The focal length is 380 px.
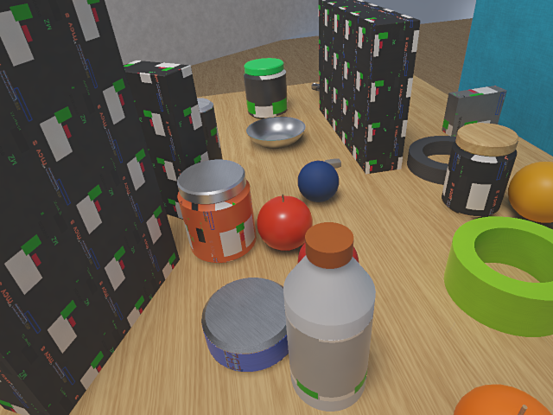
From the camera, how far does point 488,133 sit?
1.464ft

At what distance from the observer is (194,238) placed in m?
0.43

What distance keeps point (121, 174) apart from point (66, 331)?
13.5cm

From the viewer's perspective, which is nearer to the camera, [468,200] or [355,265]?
[355,265]

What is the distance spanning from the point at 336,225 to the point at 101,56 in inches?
8.90

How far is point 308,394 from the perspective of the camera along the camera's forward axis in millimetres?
294

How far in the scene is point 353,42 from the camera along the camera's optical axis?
1.806 ft

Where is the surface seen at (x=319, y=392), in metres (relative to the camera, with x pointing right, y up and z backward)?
(0.032, -0.137, -0.285)

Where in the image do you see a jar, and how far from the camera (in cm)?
(217, 210), 39.7 cm

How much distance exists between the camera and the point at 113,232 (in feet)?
1.11

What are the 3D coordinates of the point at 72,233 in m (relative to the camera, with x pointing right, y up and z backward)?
(-0.156, -0.020, -0.293)

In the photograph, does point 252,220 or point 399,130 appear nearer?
point 252,220

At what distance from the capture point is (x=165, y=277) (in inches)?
16.85

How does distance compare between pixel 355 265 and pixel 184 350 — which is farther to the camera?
pixel 184 350

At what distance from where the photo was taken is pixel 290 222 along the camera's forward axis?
41.8 cm

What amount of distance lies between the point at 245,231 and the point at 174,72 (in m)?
0.19

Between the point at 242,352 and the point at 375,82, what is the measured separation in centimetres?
37.8

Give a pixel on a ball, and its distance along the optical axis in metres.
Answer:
(318, 181), 0.496 metres

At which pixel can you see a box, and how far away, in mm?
(367, 79), 519 mm

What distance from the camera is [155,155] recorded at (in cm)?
47.6
